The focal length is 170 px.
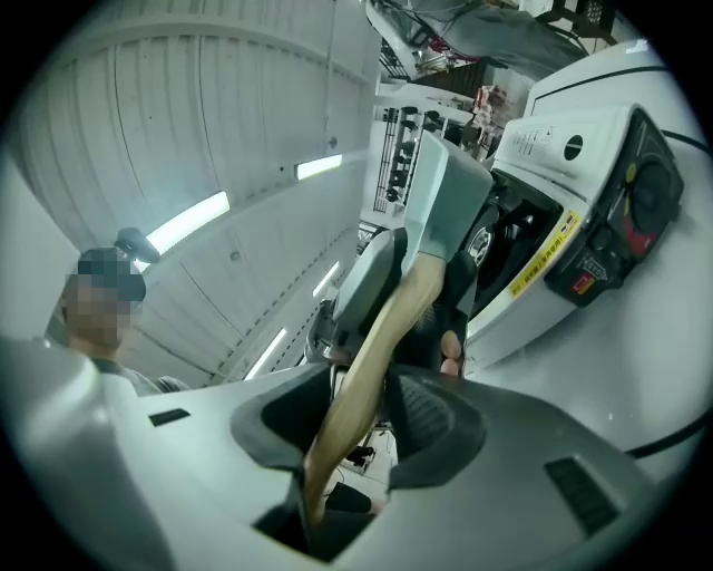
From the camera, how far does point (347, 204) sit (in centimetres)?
394.4

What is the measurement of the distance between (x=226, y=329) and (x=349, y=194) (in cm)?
373.3

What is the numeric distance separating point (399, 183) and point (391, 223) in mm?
2503

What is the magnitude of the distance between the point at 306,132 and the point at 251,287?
244.4cm

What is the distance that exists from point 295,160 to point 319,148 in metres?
0.565

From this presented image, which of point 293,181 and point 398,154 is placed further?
point 398,154

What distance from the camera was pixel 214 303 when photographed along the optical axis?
1.751m

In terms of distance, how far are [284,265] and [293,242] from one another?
0.448m

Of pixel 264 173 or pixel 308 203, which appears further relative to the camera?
pixel 308 203

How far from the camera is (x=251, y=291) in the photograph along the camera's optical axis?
2.323 m

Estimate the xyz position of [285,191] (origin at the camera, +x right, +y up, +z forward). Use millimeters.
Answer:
(-907, 1190, 1921)

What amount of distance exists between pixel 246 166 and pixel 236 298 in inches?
67.06

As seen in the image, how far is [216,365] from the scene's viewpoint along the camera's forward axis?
6.517ft

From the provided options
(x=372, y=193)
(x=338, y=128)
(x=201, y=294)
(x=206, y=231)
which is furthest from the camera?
(x=372, y=193)

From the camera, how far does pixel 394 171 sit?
277.7 cm

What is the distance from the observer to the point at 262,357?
247.2 cm

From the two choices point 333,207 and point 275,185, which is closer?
point 275,185

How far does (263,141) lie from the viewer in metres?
1.458

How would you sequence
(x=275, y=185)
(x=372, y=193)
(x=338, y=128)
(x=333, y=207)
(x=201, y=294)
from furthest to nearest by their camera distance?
(x=372, y=193) → (x=333, y=207) → (x=338, y=128) → (x=275, y=185) → (x=201, y=294)

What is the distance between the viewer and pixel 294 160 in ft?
6.629

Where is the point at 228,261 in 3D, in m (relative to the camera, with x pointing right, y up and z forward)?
(-1.563, 0.272, 1.777)

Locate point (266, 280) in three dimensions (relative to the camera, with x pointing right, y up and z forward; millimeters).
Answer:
(-1467, 53, 2578)

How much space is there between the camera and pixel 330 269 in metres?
3.873
